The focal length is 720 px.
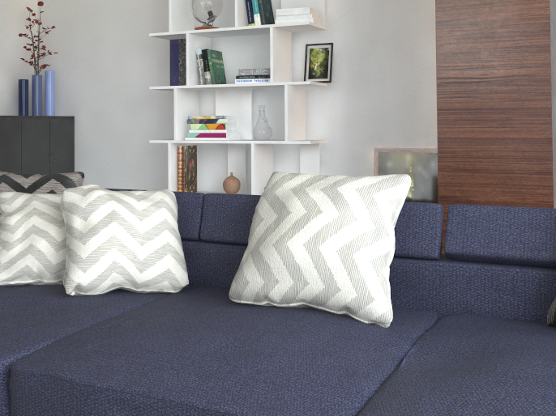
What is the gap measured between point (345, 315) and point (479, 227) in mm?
487

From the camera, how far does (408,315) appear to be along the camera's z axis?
212cm

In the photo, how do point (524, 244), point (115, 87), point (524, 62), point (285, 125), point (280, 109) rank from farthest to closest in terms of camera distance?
point (115, 87)
point (280, 109)
point (285, 125)
point (524, 62)
point (524, 244)

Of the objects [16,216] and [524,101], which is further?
[524,101]

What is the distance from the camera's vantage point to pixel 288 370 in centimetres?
164

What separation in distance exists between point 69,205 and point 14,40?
3372mm

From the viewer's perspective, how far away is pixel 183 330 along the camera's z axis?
189 cm

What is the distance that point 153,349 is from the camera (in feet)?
5.77

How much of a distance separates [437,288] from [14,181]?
157 cm

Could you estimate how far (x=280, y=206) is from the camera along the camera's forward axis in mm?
2205

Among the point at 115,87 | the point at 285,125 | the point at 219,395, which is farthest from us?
the point at 115,87

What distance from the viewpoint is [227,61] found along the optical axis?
4778 mm

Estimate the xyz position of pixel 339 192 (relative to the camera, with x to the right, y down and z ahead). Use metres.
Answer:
(0.18, -0.05, 2.16)

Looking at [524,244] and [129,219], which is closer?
[524,244]

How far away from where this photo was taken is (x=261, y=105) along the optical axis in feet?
15.5

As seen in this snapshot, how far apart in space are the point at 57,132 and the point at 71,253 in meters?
3.12

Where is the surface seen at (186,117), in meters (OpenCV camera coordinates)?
(-0.61, -0.60, 4.75)

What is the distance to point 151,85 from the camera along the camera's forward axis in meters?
5.05

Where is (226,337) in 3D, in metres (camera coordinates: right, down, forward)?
(-0.13, 0.32, 1.84)

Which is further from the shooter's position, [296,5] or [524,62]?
[296,5]

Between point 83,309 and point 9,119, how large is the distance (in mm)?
2992

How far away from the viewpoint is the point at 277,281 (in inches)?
82.0

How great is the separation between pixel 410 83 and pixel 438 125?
1252 mm
